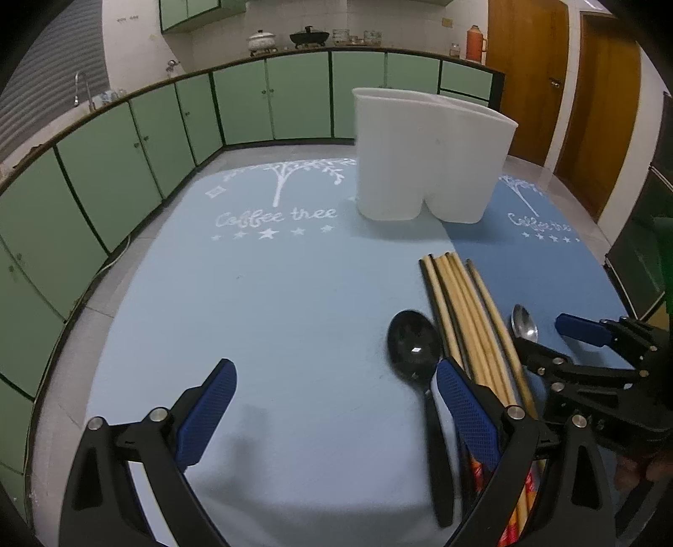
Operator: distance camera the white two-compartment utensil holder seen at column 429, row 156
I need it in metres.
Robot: 0.194 m
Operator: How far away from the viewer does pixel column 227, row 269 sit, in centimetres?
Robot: 21.0 cm
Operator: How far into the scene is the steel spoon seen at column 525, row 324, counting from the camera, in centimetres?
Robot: 15.6 cm
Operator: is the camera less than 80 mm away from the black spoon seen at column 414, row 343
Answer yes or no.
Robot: No
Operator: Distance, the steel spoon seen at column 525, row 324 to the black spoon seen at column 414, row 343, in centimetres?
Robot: 9.6 cm
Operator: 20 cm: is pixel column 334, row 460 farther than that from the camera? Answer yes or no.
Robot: No
